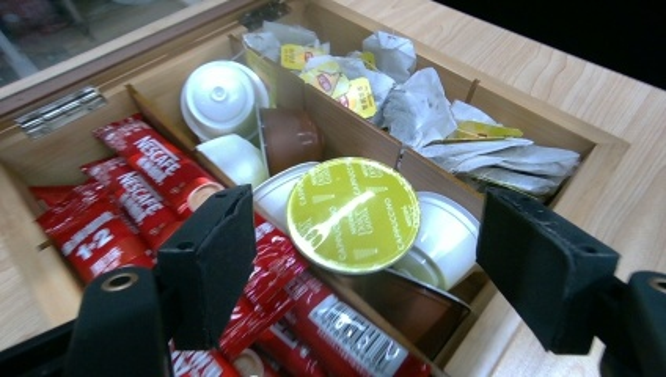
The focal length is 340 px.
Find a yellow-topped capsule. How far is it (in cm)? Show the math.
Position in the image: (352, 214)
Edges: (286, 215), (420, 215)
Size in the image = 420 − 286 = 134 px
Actual size ≈ 5.1 cm
Distance from the camera = focal length × actual size ÷ size in the image = 340 × 5.1 ÷ 134 = 12.9 cm
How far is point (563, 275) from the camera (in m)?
0.06
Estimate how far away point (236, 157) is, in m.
0.18
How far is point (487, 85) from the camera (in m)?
0.19
